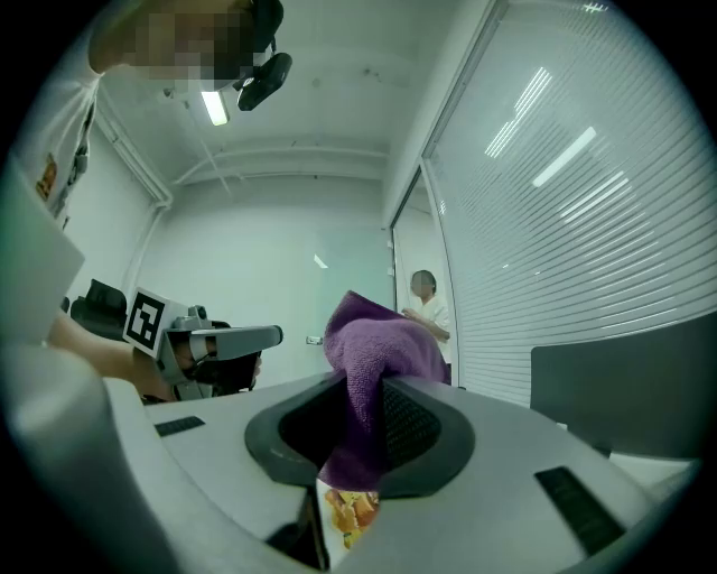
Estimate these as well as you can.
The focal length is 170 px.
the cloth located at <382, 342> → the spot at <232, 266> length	2.5 meters
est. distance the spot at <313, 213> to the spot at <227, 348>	2.4 meters
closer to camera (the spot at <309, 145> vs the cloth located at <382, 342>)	the cloth located at <382, 342>
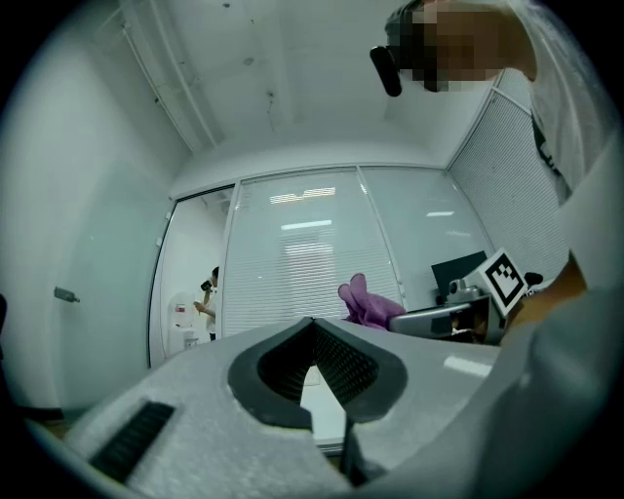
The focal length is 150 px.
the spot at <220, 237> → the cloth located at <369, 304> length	1.5 meters
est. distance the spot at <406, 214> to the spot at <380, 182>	0.4 meters
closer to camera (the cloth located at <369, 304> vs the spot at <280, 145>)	the cloth located at <369, 304>
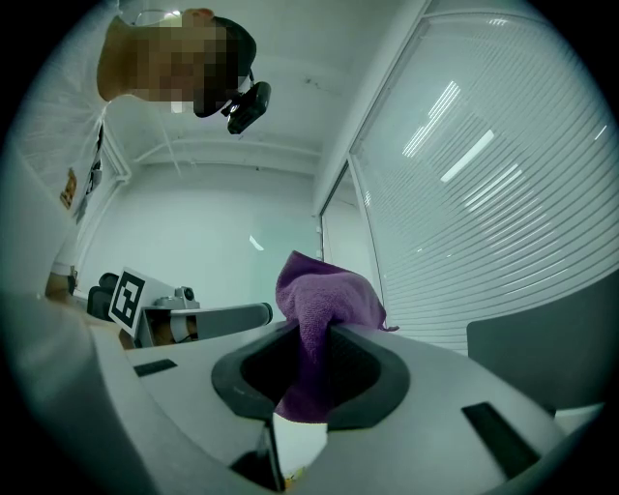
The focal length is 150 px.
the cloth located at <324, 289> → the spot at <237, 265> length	1.9 meters
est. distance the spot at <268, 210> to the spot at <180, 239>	1.4 meters
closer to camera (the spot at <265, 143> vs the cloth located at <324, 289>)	the cloth located at <324, 289>
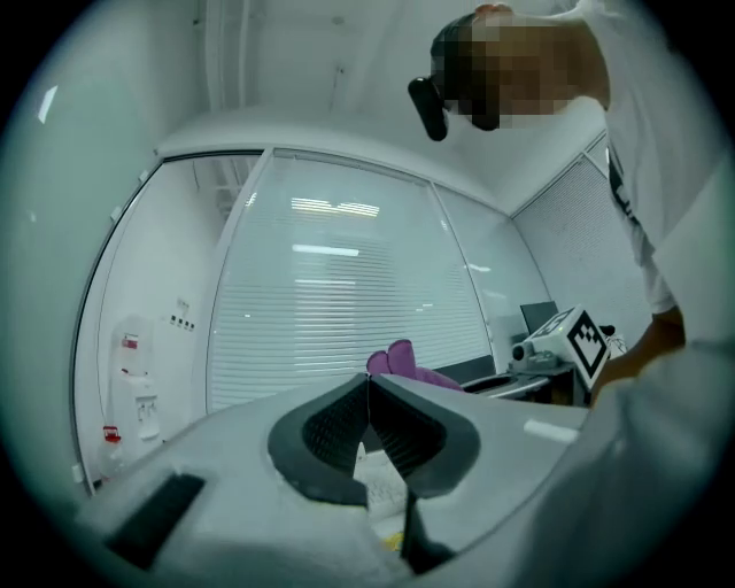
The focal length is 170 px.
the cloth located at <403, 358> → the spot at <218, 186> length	2.8 meters
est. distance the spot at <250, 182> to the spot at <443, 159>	2.1 meters
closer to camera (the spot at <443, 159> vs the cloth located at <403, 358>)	the cloth located at <403, 358>
